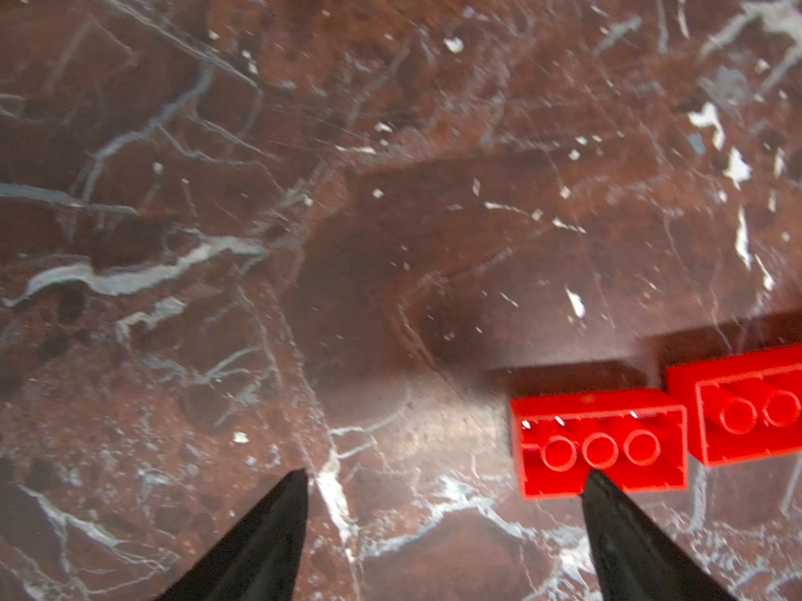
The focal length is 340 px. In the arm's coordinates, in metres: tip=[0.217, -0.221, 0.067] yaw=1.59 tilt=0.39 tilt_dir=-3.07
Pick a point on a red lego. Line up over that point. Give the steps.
Red lego: pixel (791, 399)
Going straight down, the gripper lands at: (444, 407)
Gap right in the picture ≈ 0.132 m
Gap up in the picture ≈ 0.011 m
Picture right, in the arm's axes = (cos(yaw), sin(yaw)) = (cos(1.59), sin(1.59)) = (-0.019, 1.000)
Picture up, in the arm's axes = (-sin(yaw), cos(yaw)) = (-1.000, -0.019)
Move = gap right * picture right + gap up * picture up = 0.132 * (-0.019, 1.000) + 0.011 * (-1.000, -0.019) = (-0.014, 0.132) m
Goal = tip + move = (0.217, -0.221) + (-0.014, 0.132) = (0.203, -0.089) m
Distance to move = sqrt((-0.014)^2 + 0.132^2) = 0.133 m
Already lined up (within 0.02 m)? 0.133 >= 0.02, so no
